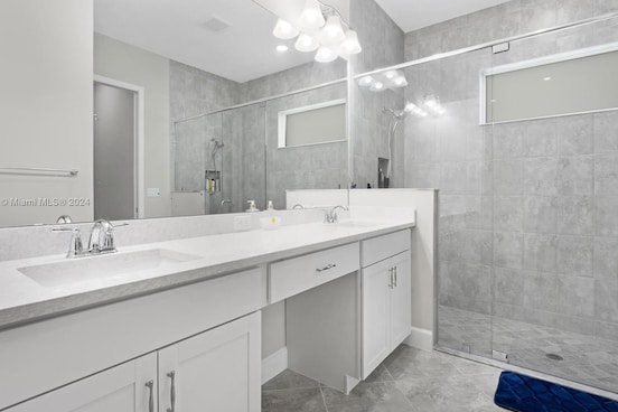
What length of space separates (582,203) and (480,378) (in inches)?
52.1

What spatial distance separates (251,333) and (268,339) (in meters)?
0.91

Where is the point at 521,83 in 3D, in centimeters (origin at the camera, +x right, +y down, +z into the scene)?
(155, -90, 250)

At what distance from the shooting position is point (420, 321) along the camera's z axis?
2.34 metres

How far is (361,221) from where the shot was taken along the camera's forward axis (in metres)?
2.48

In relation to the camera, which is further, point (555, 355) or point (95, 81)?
point (555, 355)

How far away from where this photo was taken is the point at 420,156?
250 centimetres

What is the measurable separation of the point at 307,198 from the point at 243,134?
67 centimetres

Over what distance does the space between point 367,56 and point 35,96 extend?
2440 mm

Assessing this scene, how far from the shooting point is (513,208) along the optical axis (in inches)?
97.0

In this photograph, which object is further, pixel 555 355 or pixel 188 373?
pixel 555 355

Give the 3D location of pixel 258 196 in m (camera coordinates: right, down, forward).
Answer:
(-0.29, -0.05, 1.91)

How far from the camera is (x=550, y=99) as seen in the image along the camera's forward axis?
8.01ft

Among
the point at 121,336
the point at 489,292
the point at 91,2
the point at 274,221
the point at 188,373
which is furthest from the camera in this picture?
the point at 489,292

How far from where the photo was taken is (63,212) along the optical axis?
1114 mm

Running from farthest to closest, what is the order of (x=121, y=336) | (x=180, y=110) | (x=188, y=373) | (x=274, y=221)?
(x=274, y=221) → (x=180, y=110) → (x=188, y=373) → (x=121, y=336)

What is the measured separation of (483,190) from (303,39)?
1.57 m

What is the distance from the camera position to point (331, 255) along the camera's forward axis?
4.86 ft

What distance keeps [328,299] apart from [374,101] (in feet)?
5.21

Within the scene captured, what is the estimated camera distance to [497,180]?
237cm

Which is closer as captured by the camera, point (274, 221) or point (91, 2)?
point (91, 2)

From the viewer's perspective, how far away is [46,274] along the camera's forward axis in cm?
95

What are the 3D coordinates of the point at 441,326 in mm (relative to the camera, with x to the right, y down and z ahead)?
(919, 835, 2381)
